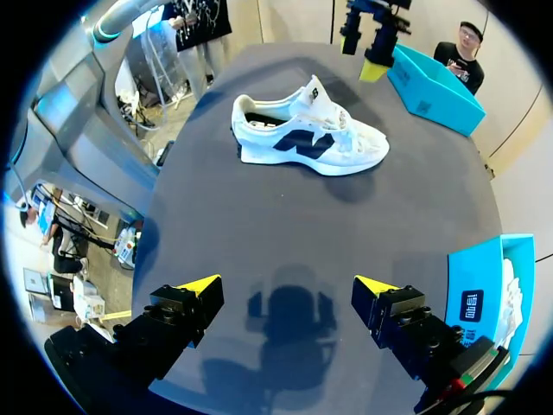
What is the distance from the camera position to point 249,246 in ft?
0.93

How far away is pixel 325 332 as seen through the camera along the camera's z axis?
23.1 centimetres

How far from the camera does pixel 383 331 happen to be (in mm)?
69

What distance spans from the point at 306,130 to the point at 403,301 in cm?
25.4

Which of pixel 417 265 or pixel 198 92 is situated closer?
pixel 417 265

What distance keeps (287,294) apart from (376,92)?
0.59 metres

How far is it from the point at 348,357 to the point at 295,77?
70.5cm

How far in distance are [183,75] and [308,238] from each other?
2677 mm

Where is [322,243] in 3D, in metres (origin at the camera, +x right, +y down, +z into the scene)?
(0.054, 0.048, 0.281)

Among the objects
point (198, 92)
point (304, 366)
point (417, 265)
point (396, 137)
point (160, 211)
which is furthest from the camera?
point (198, 92)

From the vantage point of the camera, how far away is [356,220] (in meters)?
0.29

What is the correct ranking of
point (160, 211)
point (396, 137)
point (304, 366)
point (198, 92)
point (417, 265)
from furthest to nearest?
point (198, 92) > point (396, 137) > point (160, 211) > point (417, 265) > point (304, 366)

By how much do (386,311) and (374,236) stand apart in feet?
0.75

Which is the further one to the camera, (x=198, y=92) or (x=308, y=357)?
(x=198, y=92)

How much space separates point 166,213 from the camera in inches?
12.32

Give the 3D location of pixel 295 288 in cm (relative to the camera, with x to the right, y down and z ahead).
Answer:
(1.0, 11.4, 25.9)

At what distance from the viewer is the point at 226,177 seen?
1.090 feet

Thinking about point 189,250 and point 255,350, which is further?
point 189,250

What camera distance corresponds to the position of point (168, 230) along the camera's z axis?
30.0cm

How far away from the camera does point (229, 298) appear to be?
256 millimetres

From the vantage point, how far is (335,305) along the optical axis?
0.805 feet

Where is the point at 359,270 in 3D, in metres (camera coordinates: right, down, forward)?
(0.113, 0.091, 0.262)

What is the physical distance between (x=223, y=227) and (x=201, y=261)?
7.1 centimetres
